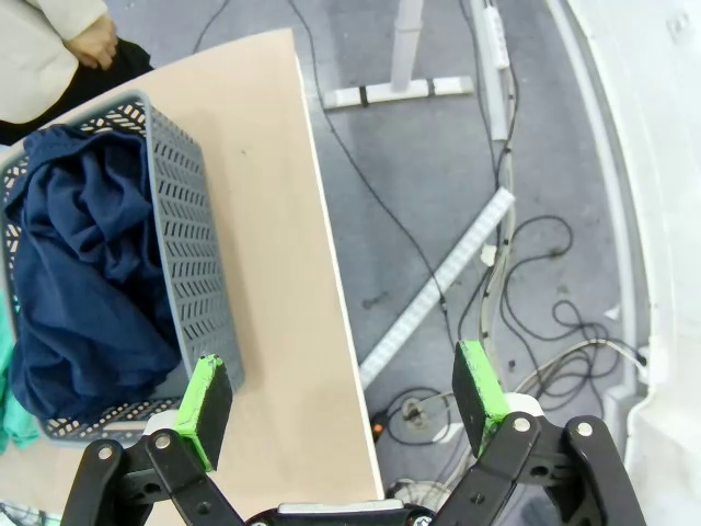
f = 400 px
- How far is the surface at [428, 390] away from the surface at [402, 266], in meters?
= 0.43
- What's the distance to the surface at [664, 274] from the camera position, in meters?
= 1.02
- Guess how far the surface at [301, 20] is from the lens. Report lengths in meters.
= 1.27
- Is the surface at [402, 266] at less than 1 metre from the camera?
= no
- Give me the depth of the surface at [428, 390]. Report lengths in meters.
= 1.30
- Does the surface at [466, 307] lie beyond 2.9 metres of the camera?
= no
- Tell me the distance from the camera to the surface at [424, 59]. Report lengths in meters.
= 1.24
